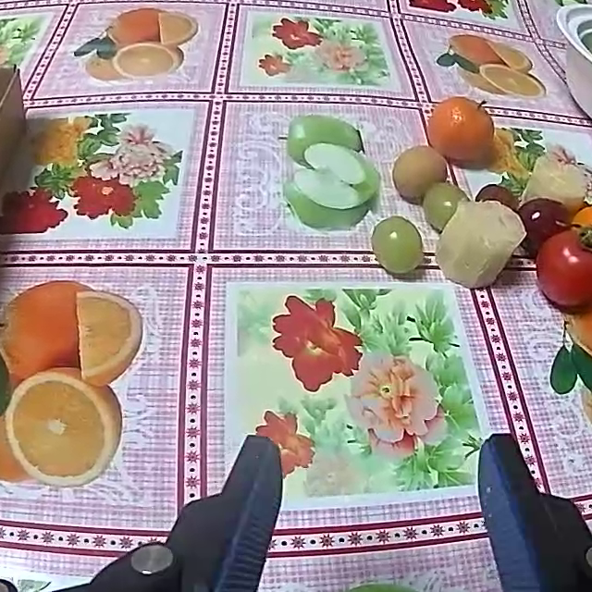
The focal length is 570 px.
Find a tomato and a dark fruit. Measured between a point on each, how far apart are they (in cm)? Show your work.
Tomato: pixel (569, 270), depth ≈ 23.8 cm
Dark fruit: pixel (543, 215), depth ≈ 25.7 cm
Offset across the image ≈ 2.7 cm
Depth offset = 25.7 - 23.8 = 1.9 cm
Straight-line distance = √(offset across the image² + depth offset²) = √(2.7² + 1.9²) = 3.3 cm
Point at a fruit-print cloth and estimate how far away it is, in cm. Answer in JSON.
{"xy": [157, 28], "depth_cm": 34.1}
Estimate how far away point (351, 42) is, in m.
0.368
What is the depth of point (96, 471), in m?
0.176
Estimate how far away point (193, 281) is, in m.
0.232
